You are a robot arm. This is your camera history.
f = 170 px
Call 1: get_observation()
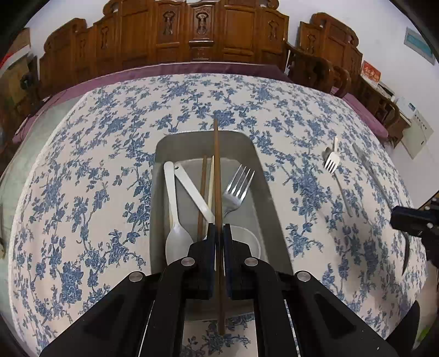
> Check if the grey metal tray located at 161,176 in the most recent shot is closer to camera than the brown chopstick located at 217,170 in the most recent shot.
no
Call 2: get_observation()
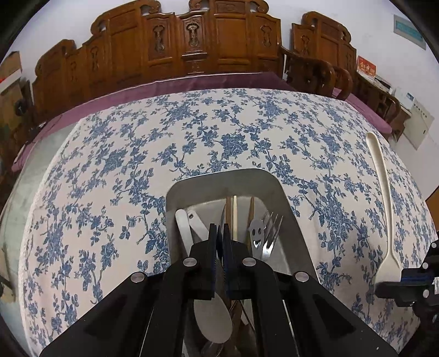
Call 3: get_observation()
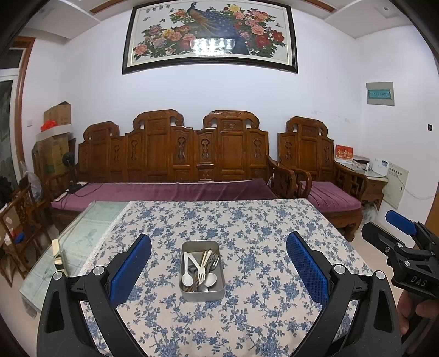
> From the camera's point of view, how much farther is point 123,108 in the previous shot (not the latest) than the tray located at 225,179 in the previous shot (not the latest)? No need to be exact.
21 centimeters
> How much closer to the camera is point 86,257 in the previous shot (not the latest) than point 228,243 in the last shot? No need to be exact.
45 centimeters
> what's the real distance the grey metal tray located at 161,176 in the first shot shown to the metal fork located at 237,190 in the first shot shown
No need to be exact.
10 centimeters
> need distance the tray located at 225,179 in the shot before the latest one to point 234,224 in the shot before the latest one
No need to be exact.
6 centimeters
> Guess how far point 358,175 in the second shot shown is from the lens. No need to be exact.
26 centimeters
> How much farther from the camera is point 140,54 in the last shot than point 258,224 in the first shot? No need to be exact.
98 centimeters
